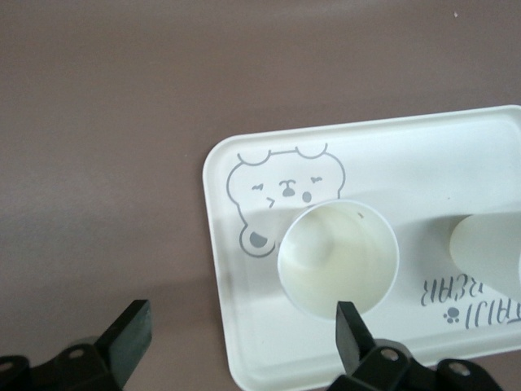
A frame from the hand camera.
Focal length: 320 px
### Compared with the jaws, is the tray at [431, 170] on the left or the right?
Right.

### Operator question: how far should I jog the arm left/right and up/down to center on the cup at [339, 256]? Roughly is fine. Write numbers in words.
Eight centimetres right, then zero centimetres up.

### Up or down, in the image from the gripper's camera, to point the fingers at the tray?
Up.

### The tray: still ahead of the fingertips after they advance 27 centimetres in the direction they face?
No.

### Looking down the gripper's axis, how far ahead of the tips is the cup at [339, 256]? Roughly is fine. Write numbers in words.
Eleven centimetres.

